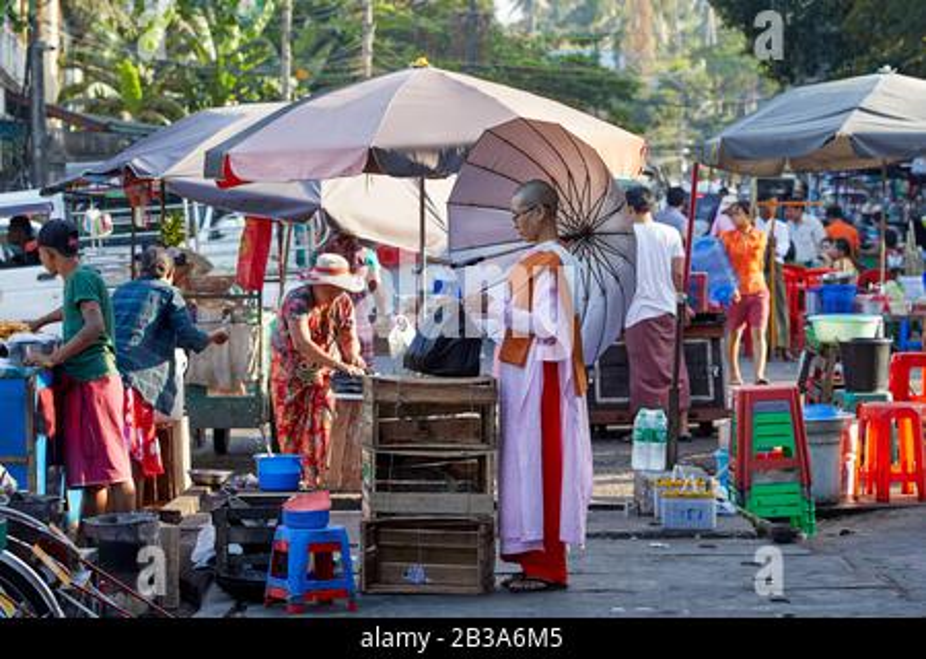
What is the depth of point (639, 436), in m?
13.289
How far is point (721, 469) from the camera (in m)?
13.035
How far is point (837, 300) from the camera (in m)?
20.938
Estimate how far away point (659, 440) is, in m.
13.281
